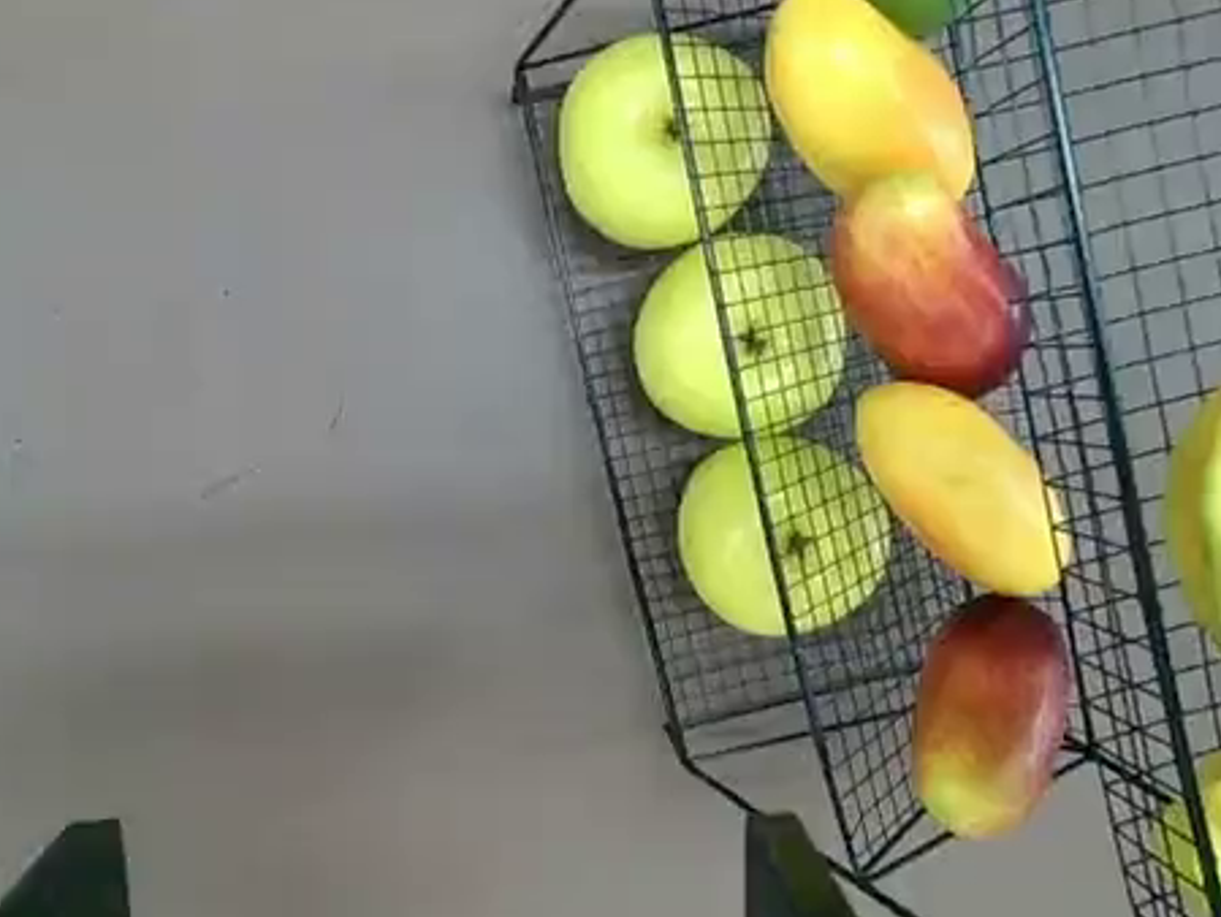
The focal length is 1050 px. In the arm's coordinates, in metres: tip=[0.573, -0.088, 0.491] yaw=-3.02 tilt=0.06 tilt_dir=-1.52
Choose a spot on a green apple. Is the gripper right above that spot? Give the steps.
Green apple: pixel (622, 164)
Spot straight below the gripper: (488, 501)
Error right in the image ≈ 0.071 m
Error up in the image ≈ 0.181 m
Image right, in the arm's axes = (cos(yaw), sin(yaw)) = (cos(-3.02), sin(-3.02)) = (-0.993, -0.121)
Image up, in the arm's axes = (-sin(yaw), cos(yaw)) = (0.121, -0.993)
Move = error right × image right + error up × image up = 0.071 × (-0.993, -0.121) + 0.181 × (0.121, -0.993) = (-0.049, -0.188) m
New position = tip + move = (0.573, -0.088) + (-0.049, -0.188) = (0.524, -0.276) m
Distance to move = √((-0.049)² + (-0.188)²) = 0.194 m
Lined up (within 0.02 m)? 0.194 ≥ 0.02, so no
